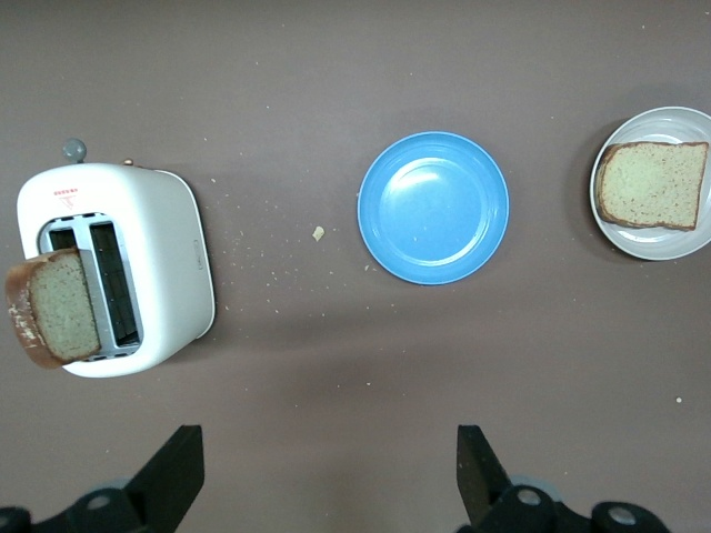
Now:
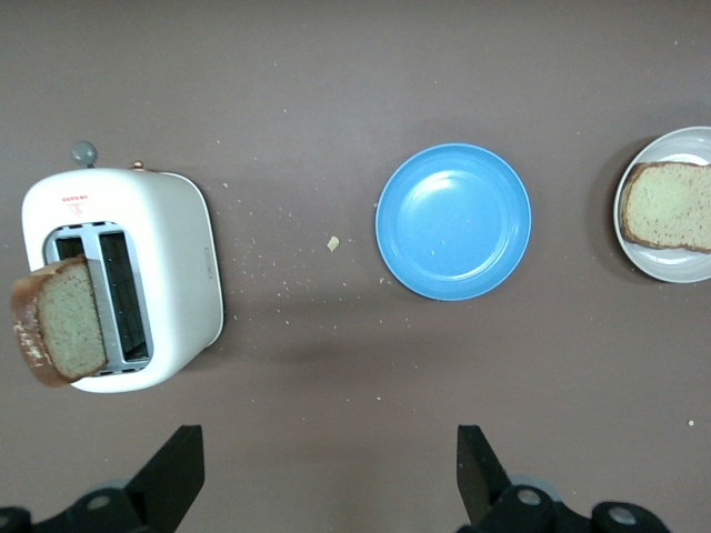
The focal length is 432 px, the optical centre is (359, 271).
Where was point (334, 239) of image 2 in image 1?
[320, 229]
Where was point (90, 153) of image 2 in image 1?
[80, 150]
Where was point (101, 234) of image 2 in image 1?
[92, 226]
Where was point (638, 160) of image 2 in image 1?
[611, 141]
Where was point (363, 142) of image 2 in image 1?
[344, 134]
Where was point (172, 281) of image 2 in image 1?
[160, 268]
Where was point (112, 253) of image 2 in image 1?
[104, 244]
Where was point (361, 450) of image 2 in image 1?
[353, 435]
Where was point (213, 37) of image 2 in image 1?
[197, 40]
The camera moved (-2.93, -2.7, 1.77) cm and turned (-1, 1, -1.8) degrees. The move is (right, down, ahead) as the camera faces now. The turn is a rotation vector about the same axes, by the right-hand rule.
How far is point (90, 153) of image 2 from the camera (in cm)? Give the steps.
Match in image 1: (80, 150)
Lens distortion: small
With the camera's turn undone = (80, 150) rotated by (1, -1, 1.8) degrees = (72, 131)
Disparity in y = 131 − 153 = -22 px
Pixels from centre = 131 − 271 = -140 px
Depth = (focal length × move down − pixels from centre × move ahead) ÷ disparity = (432 × (-2.7) − (-140) × 1.77) ÷ (-22) = (-1166.4 − (-247.8)) ÷ (-22) = -918.6 ÷ (-22) = 41.8 cm
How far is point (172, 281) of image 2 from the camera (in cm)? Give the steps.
Match in image 1: (160, 268)
Lens distortion: small
With the camera's turn undone = (160, 268) rotated by (1, -1, 1.8) degrees = (151, 254)
Disparity in y = 254 − 281 = -27 px
Pixels from centre = 254 − 271 = -17 px
Depth = (focal length × move down − pixels from centre × move ahead) ÷ disparity = (432 × (-2.7) − (-17) × 1.77) ÷ (-27) = (-1166.4 − (-30.09)) ÷ (-27) = -1136.31 ÷ (-27) = 42.1 cm
